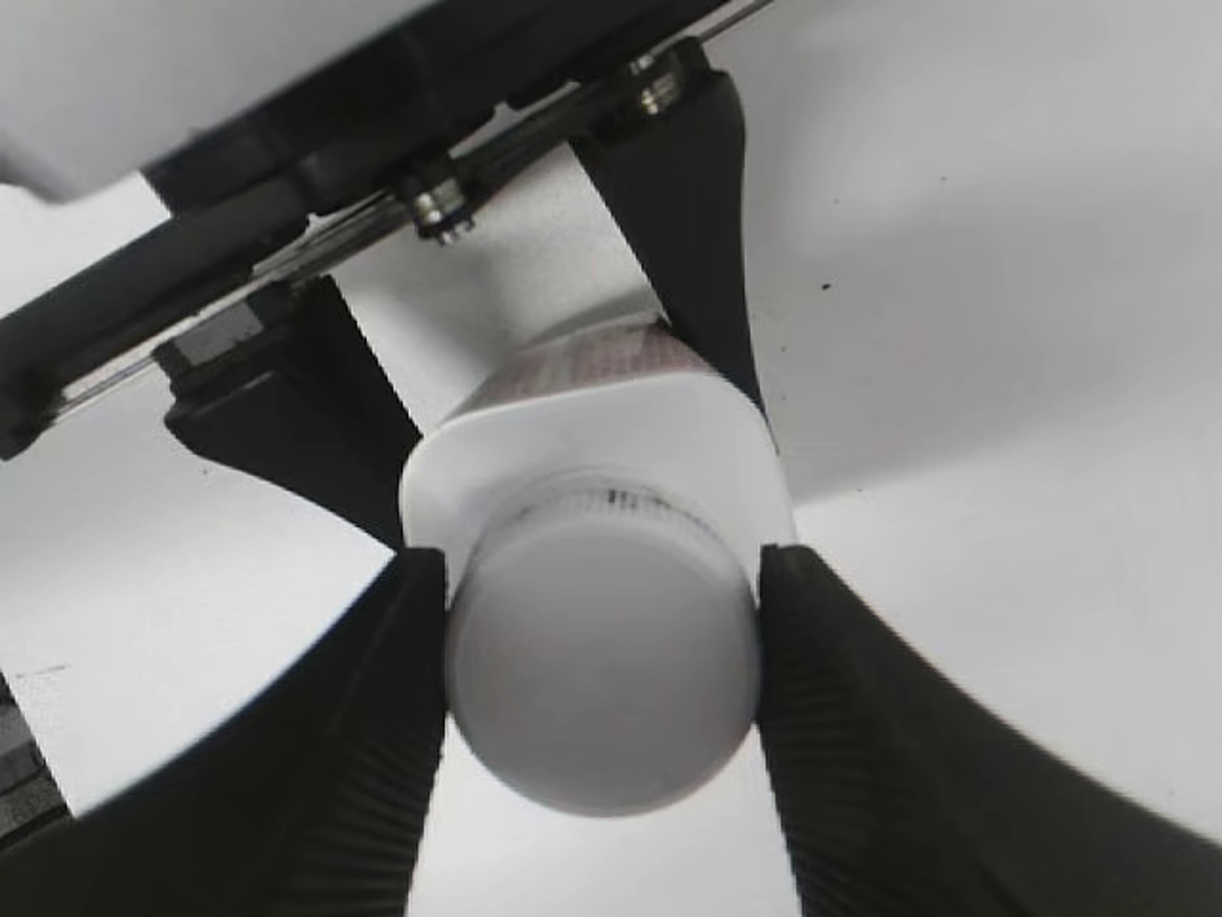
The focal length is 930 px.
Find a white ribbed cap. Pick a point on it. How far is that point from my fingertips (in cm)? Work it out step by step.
Where the fingertips would meet: at (606, 620), depth ≈ 12.1 cm
White ribbed cap: at (598, 660), depth ≈ 10.1 cm
Forward = object depth − fingertip depth = 10.1 − 12.1 = -2.0 cm
Right of the fingertips ≈ -0.1 cm
Down from the fingertips ≈ 0.0 cm
Total distance = √(forward² + right² + down²) = √((-2.0)² + (-0.1)² + 0.0²) = 2.0 cm
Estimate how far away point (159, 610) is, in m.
0.237
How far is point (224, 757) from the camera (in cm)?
7.5
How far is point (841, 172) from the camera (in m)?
0.200
